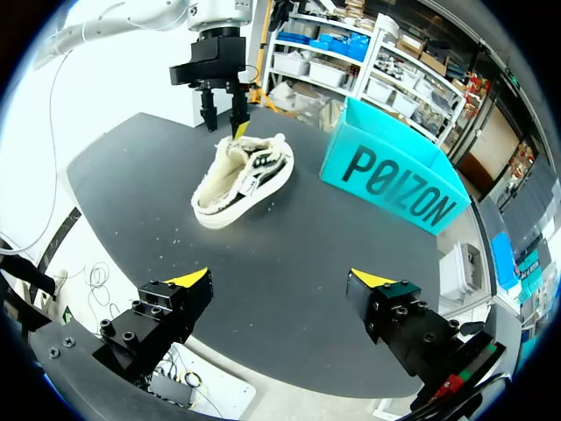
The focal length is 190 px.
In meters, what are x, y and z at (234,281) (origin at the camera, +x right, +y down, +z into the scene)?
(-0.071, 0.110, 0.257)

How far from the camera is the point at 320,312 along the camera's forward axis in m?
0.249

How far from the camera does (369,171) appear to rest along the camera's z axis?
1.198 ft

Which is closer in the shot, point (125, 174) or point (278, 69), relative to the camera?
point (125, 174)

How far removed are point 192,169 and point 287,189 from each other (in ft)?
0.722

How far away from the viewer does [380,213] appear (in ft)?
1.327

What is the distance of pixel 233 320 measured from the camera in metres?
0.221

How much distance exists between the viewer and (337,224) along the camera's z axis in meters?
0.360

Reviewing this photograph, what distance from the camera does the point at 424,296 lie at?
281 millimetres

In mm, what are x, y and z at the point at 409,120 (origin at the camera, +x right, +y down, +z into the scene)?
(1456, -1002, 1560)

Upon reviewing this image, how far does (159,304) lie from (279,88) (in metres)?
2.724

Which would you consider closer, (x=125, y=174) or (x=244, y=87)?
(x=244, y=87)

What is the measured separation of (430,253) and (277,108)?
243.4cm

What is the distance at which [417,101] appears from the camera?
1453mm

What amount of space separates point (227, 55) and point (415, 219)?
0.533 m

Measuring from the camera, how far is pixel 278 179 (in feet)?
1.122

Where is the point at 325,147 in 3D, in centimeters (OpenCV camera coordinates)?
(13.4, -18.6, 53.5)

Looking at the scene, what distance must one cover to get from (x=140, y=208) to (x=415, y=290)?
418mm

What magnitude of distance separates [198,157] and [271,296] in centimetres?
35.5

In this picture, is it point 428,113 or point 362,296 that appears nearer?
point 362,296

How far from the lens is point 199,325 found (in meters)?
0.205

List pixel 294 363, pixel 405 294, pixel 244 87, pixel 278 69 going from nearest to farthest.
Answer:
pixel 405 294, pixel 294 363, pixel 244 87, pixel 278 69

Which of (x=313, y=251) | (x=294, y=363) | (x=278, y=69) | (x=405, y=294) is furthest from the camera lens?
(x=278, y=69)
